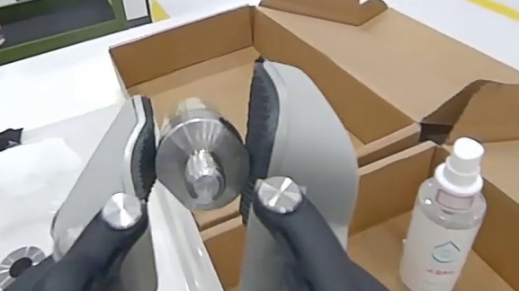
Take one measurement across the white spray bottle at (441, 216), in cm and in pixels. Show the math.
Physical size ≈ 3.9 cm
Edges: (414, 207), (478, 228)
Size in pixels = √((478 − 414)² + (228 − 207)²) = 67 px
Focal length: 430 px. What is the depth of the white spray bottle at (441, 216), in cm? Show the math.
Distance from the camera = focal length × physical size ÷ size in pixels = 430 × 3.9 ÷ 67 = 25.0 cm
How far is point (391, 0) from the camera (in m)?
2.103
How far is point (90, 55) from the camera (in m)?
0.700
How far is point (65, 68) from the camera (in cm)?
67.8
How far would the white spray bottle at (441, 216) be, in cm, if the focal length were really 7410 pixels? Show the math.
Distance from the camera = focal length × physical size ÷ size in pixels = 7410 × 3.9 ÷ 67 = 431.3 cm
